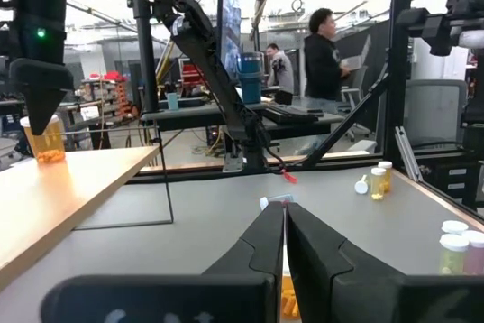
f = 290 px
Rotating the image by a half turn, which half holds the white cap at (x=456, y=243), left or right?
left
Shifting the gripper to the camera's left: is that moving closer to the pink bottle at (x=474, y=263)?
no
